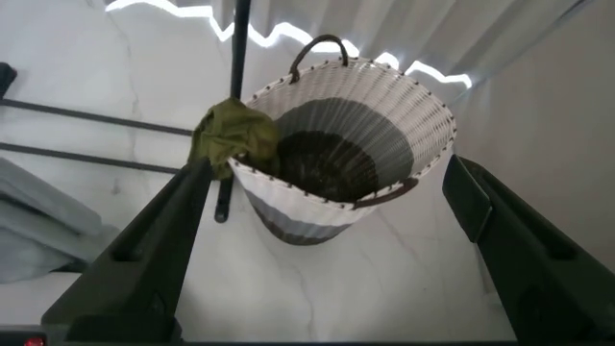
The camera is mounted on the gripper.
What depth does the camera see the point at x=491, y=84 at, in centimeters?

Approximately 119.1cm.

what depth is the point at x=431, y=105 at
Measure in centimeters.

That's 75.6cm.

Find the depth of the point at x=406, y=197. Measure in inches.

It's about 45.0in away.

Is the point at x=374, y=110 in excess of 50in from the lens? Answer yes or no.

No.

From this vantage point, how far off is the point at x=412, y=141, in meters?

I'd say 0.839m.

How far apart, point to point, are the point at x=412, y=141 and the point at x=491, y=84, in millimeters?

The distance is about 614mm.

